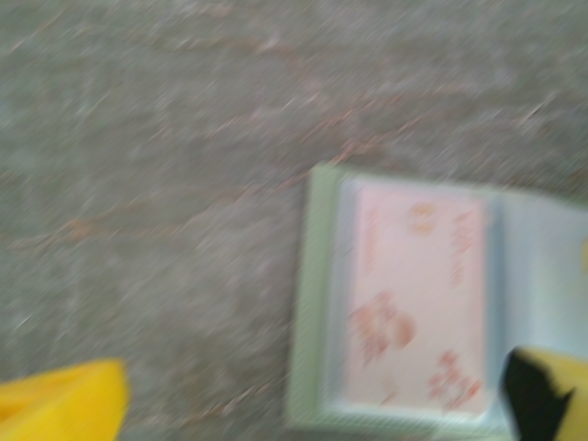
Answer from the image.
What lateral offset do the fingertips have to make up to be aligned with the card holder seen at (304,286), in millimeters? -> left 4 millimetres
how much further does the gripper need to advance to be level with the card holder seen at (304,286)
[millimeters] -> 60 millimetres
